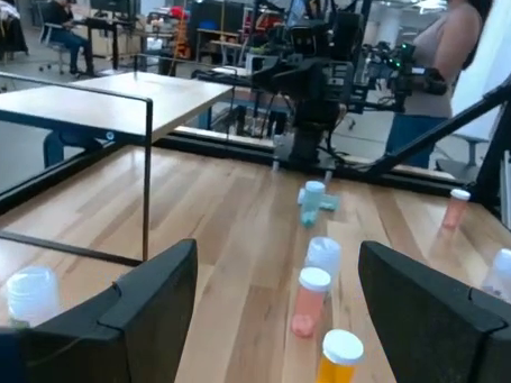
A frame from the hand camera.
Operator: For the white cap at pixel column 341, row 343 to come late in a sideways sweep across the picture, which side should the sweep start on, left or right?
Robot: left
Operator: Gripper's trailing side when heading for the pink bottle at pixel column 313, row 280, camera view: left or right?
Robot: left
